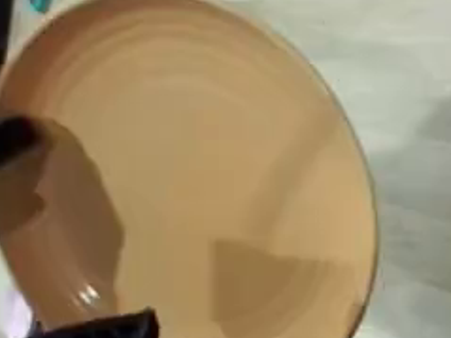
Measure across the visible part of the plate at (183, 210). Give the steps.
Actual size: about 17.2 cm
Edge pixels: (2, 71), (360, 317)
Size in the image = sqrt((360 - 2)^2 + (317 - 71)^2) = 434 px
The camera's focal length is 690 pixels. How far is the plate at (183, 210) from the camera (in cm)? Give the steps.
Distance from the camera = focal length * actual size / size in the image = 690 * 17.2 / 434 = 27.3 cm
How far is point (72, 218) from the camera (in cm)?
31.0
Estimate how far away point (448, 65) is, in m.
0.44
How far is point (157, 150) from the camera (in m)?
0.29
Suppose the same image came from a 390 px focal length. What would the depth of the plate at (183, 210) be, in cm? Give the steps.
Distance from the camera = focal length * actual size / size in the image = 390 * 17.2 / 434 = 15.5 cm
